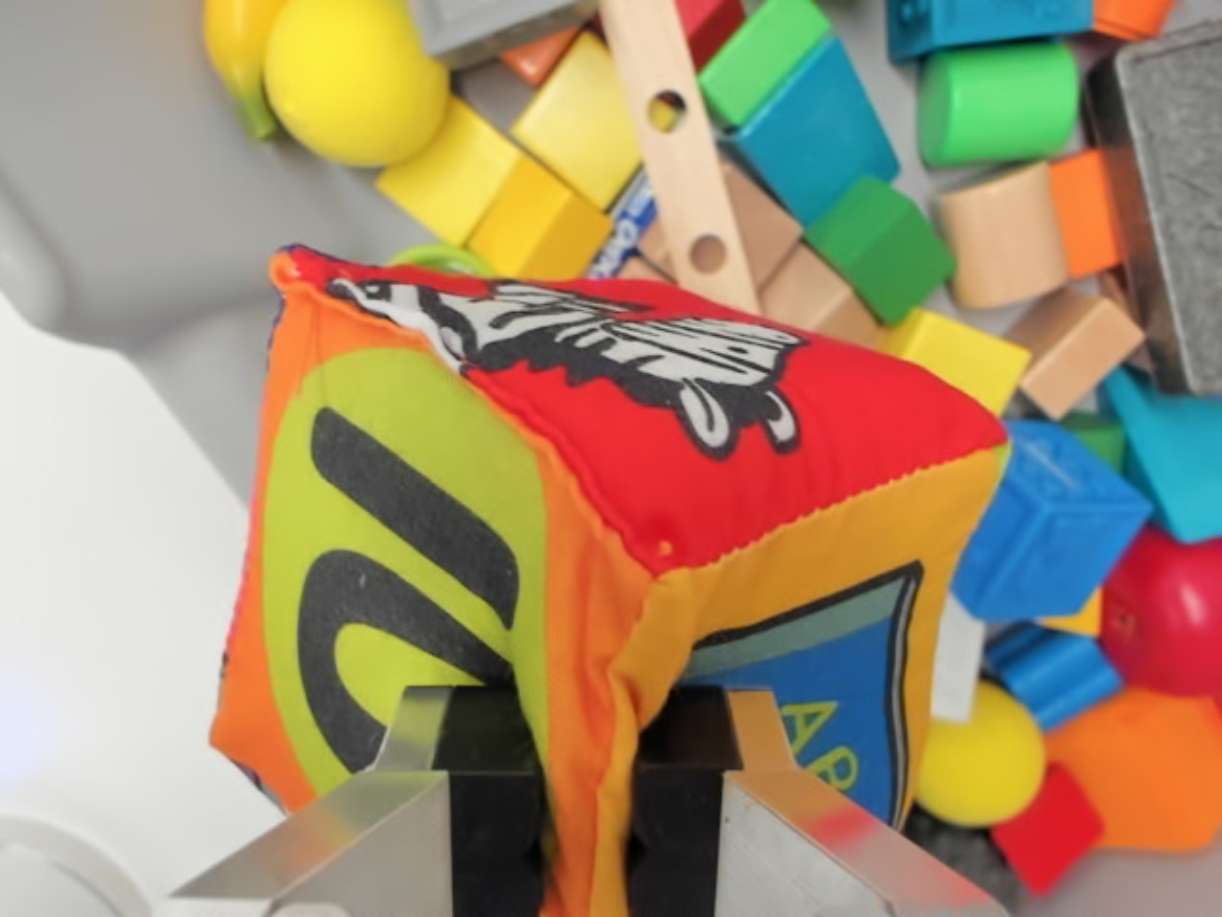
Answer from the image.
To lose sight of the red block near <1058, 830> as quickly as possible by panning, which way should the camera go, right or left?
Answer:
left
With the camera held level facing north, which way from centre lies the grey eraser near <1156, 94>, east or west?
Answer:
east
Does the left half of the photo contain more or less of the grey eraser than the right half?
Answer:
less
Cropping in from just one edge, from which edge, top or bottom, would the blue block near <1062, 516> survive longer than the grey eraser?
Answer:
top
Which side edge of the frame is the red block near <1058, 830> farthest from: left or right?
Answer:
left
